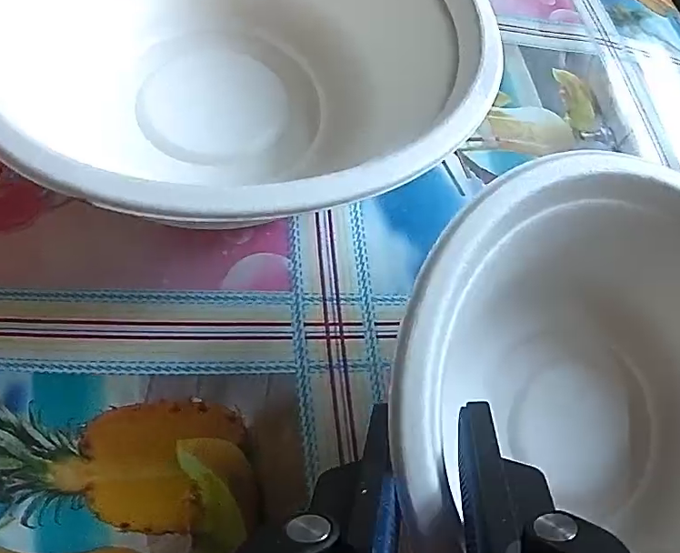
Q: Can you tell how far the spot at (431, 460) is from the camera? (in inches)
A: 3.7 in.
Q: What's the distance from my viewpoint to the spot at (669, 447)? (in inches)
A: 5.7 in.
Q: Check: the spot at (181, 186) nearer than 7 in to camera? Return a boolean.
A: True
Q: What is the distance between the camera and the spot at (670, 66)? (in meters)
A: 0.251 m.
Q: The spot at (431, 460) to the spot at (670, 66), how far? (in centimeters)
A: 26.8 cm.
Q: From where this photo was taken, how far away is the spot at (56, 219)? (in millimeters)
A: 148 mm.
